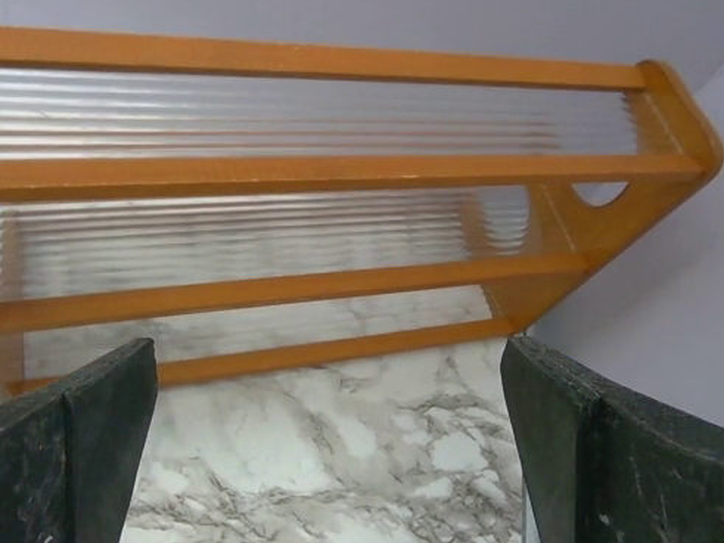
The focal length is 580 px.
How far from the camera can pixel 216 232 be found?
23.88 inches

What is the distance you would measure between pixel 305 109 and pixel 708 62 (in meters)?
0.414

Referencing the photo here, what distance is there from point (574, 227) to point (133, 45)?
0.389m

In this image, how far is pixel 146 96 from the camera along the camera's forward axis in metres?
0.304

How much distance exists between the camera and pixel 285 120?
1.058 feet

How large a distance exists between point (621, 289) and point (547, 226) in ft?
0.360

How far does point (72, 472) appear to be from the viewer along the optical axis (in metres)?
0.101

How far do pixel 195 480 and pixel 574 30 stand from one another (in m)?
0.518

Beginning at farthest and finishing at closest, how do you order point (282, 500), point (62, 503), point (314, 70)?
1. point (282, 500)
2. point (314, 70)
3. point (62, 503)

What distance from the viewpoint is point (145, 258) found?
22.32 inches

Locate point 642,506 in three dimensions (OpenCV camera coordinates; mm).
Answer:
(39, 33, 80)

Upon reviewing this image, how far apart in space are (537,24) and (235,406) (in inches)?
17.44

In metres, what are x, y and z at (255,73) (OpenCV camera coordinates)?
(-0.061, -0.113, 0.330)

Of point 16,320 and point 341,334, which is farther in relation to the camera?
point 341,334

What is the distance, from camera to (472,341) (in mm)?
635

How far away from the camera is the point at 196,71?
0.318 metres

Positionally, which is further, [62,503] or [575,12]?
[575,12]

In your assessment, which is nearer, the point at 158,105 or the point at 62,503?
the point at 62,503

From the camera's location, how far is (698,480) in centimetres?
6.8

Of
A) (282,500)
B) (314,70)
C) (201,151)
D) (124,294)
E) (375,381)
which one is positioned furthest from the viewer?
(375,381)

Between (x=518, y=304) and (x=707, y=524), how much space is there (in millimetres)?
561

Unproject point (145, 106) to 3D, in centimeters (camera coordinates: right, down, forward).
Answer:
(-11.3, -8.6, 30.1)

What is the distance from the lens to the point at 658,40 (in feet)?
1.713
